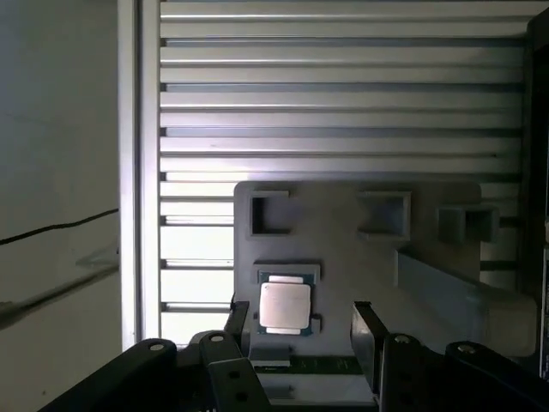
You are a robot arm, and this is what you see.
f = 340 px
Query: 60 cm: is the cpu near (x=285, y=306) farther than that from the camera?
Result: no
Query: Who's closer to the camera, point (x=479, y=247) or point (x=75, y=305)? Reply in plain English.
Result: The nearer one is point (x=479, y=247).
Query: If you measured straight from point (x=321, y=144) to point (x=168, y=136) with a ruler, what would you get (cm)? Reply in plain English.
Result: Around 13.8 cm, point to point.
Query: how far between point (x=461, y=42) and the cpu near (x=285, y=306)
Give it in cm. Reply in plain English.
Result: roughly 27.7 cm
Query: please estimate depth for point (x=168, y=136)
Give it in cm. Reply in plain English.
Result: It's 30.5 cm away.
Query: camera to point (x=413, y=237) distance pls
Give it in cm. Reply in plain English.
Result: It's 29.7 cm away.
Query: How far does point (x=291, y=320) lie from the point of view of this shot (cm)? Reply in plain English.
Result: The camera is 28.5 cm from point (x=291, y=320).
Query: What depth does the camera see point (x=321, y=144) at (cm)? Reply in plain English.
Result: Roughly 30.2 cm.
